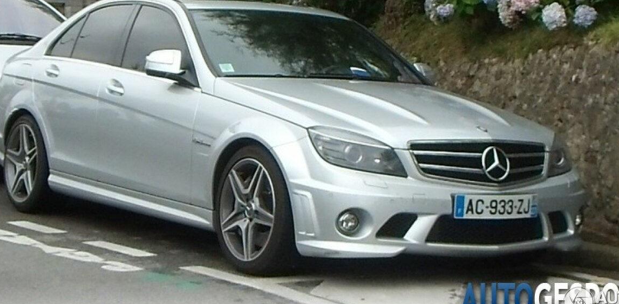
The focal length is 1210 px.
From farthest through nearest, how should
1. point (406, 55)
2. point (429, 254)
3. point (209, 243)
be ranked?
1. point (406, 55)
2. point (209, 243)
3. point (429, 254)

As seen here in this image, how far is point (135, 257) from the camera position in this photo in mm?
7271

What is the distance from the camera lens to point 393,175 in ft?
20.3

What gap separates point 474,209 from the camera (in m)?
6.27

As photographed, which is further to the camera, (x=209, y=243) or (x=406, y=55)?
(x=406, y=55)

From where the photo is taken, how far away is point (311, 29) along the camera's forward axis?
791 cm

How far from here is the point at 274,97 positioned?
22.0 feet

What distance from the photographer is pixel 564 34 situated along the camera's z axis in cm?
889

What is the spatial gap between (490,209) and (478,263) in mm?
1105

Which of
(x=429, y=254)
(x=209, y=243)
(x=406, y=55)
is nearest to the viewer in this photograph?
(x=429, y=254)

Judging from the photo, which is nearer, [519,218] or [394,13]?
[519,218]

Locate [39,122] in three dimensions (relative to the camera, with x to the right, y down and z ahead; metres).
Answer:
(-1.88, -0.20, 8.41)

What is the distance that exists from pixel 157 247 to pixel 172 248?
4.3 inches

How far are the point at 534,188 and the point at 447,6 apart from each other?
3.61 metres

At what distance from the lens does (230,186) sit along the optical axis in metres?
6.69

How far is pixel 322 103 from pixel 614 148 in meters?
2.42

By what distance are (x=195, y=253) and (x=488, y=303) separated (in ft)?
6.70

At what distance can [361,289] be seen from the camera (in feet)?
21.3

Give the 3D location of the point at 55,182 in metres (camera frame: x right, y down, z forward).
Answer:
(-1.73, 0.21, 8.23)

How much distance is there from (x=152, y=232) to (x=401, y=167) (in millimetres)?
2555

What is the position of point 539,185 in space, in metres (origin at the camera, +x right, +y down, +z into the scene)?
(1.25, 0.18, 6.59)

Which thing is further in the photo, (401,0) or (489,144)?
(401,0)

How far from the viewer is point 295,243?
20.8ft
